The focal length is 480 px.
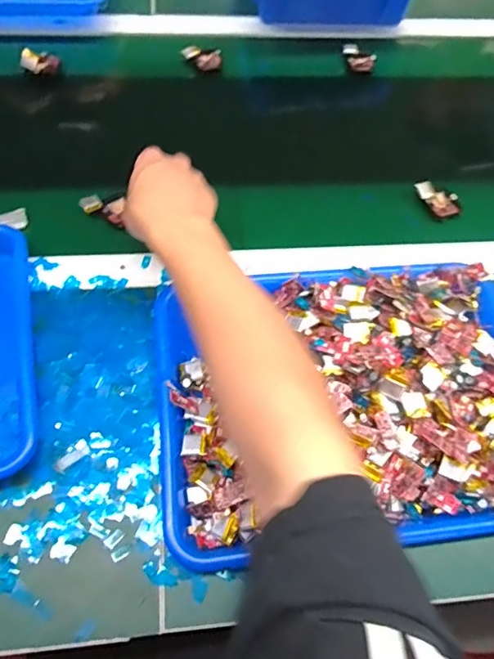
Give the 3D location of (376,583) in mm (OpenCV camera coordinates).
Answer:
(58, 114, 215)

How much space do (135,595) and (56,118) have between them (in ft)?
3.176

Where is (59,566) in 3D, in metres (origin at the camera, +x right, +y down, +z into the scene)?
(-0.143, 0.180, 0.365)

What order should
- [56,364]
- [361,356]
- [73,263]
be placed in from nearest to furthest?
[361,356] < [56,364] < [73,263]

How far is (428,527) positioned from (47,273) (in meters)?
0.417

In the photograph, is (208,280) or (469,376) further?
(469,376)

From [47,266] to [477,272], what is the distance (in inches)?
16.95

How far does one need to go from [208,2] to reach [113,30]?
318 millimetres

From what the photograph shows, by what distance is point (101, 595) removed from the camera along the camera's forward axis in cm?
35.8

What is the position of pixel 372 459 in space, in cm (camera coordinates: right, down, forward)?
(9.9, 10.2, 37.7)

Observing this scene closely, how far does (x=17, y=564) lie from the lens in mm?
363

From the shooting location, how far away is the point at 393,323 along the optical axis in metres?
0.443

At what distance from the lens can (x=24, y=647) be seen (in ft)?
1.122

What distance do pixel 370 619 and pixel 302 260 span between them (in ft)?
1.190

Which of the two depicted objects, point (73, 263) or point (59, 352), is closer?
point (59, 352)

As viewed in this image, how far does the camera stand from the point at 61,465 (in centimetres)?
39.9

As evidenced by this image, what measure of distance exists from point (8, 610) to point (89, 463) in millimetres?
115

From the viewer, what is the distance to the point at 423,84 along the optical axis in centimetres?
110.6

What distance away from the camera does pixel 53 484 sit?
0.391 m

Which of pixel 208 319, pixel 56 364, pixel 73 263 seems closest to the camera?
pixel 208 319

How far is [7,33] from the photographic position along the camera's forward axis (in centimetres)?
67.7

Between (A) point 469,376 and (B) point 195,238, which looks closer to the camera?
(B) point 195,238

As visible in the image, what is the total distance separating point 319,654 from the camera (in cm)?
19.6
